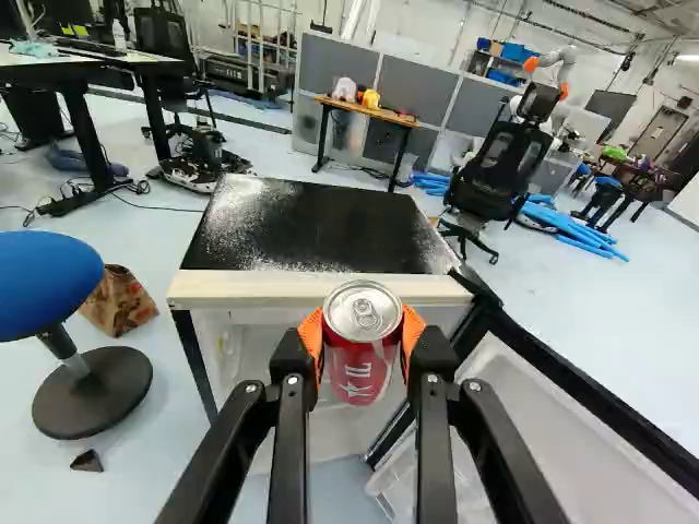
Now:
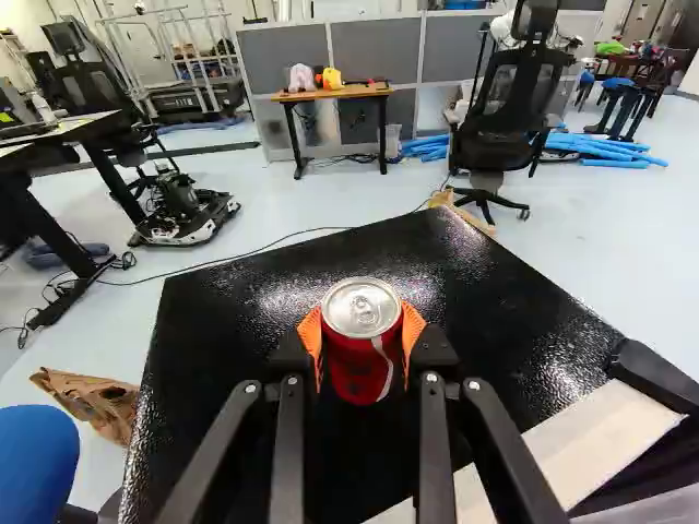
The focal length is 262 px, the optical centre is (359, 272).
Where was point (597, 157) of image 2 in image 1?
[572, 237]
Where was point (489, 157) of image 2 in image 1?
[475, 203]
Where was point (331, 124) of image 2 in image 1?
[358, 137]
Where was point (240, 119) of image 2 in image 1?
[279, 106]
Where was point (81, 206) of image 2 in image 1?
[115, 129]
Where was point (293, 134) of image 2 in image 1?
[322, 134]
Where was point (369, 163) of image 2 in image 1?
[380, 179]
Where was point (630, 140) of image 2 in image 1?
[604, 231]
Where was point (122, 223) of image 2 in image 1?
[146, 156]
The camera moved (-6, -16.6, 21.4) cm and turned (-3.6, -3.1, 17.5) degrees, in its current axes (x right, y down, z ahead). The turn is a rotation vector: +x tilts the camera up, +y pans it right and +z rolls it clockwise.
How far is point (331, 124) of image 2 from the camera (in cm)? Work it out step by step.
Match in image 1: (358, 137)
Lens distortion: small
Corrected for the turn = (358, 137) rotated by (3.6, 3.1, -17.5) degrees = (328, 121)
Shift in x = 328 - 331 = -3 px, too small to triangulate
Estimated depth ≈ 272.8 cm
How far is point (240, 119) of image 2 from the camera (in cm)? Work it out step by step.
Match in image 1: (279, 106)
Lens distortion: small
Corrected for the turn = (279, 106) rotated by (3.6, 3.1, -17.5) degrees = (242, 117)
Shift in x = 242 - 240 = 2 px, too small to triangulate
Estimated depth ≈ 470.7 cm
